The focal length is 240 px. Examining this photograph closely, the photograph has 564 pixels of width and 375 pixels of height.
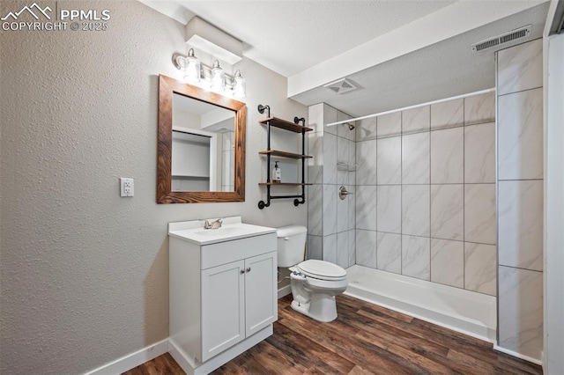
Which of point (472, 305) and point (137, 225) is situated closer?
point (137, 225)

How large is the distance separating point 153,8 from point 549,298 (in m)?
3.00

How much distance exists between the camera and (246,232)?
1.69 metres

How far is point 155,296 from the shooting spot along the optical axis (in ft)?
5.31

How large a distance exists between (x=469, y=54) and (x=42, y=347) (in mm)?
3209

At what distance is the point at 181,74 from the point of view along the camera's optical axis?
1.73m

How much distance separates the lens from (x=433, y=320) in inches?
80.5

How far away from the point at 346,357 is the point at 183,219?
1.47 m

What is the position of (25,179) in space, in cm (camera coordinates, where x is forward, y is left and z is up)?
(118, 126, 4)

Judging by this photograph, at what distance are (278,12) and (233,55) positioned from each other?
17.7 inches

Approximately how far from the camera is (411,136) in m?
2.85

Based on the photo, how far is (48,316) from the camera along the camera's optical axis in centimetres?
125

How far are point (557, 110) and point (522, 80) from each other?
384 mm

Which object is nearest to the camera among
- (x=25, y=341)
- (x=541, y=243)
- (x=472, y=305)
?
(x=25, y=341)

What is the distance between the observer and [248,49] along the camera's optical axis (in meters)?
2.06

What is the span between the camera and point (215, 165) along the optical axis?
1954mm

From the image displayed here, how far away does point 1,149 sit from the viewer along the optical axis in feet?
3.68

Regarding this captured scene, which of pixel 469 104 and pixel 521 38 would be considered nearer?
pixel 521 38

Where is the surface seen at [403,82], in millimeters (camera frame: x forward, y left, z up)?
(2215, -1112, 966)

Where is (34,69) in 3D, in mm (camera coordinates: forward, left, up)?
(1206, 1235, 592)

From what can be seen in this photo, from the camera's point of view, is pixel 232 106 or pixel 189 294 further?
pixel 232 106

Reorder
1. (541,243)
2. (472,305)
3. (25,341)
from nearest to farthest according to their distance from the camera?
(25,341)
(541,243)
(472,305)

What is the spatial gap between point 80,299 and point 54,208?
1.73ft
